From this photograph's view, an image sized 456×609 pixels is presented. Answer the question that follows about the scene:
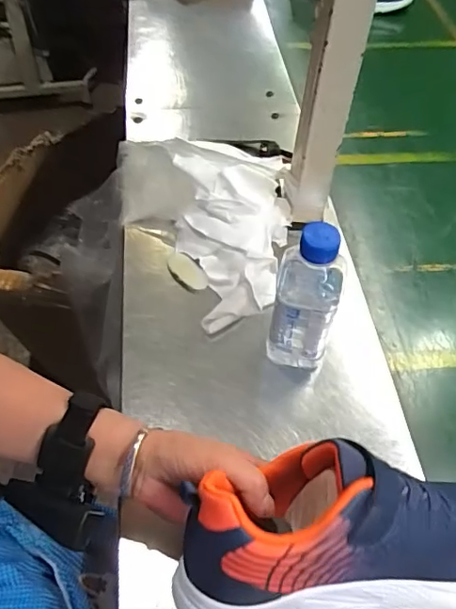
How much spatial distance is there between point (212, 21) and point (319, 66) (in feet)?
2.064

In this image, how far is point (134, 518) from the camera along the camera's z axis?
0.452 meters

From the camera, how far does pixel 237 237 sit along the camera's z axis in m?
0.612

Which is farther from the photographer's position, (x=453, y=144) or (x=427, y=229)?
(x=453, y=144)

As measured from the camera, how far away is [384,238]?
68.7 cm

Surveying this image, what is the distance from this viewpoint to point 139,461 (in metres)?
0.368

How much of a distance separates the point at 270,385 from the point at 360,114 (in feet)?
1.745

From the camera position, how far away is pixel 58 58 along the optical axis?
198.3 centimetres

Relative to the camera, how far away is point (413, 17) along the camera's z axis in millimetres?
1079

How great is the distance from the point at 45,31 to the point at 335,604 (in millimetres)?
2146

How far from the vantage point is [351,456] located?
0.335m

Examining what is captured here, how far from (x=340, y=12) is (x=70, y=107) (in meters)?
1.688

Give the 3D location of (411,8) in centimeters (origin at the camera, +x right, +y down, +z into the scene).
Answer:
(36.5, -58.9, 106.4)

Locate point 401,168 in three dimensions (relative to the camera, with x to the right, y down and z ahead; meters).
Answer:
(0.256, -0.201, 0.785)

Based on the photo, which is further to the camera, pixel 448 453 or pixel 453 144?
pixel 453 144

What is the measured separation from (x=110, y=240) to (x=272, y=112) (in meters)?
0.311

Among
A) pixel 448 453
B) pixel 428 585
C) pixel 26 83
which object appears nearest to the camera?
pixel 428 585

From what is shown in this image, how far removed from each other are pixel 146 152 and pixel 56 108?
1.425 m

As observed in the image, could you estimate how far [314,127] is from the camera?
54.7cm

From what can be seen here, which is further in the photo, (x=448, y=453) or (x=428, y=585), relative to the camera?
(x=448, y=453)

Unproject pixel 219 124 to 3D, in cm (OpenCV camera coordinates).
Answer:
(-1.4, -28.8, 85.2)

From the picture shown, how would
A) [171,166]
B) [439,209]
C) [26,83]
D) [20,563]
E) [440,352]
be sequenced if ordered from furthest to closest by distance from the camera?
[26,83]
[439,209]
[171,166]
[440,352]
[20,563]

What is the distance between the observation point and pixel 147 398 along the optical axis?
0.513 meters
